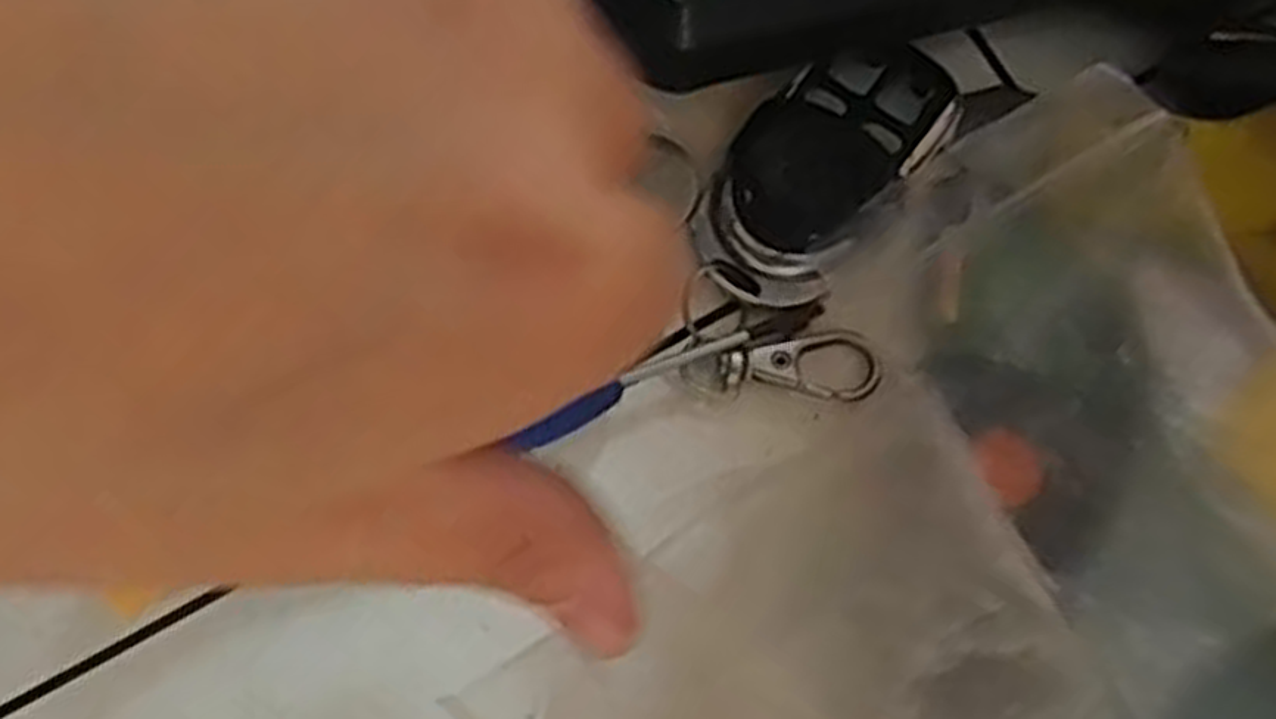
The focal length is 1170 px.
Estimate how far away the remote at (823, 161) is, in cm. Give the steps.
Opposite edges: (911, 46), (724, 289)
True size ≈ 5.3 cm
Size in the image = √((911 - 724)² + (289 - 46)²) = 307 px
Depth = focal length · true size / size in the image = 1170 · 5.3 / 307 = 20.2 cm
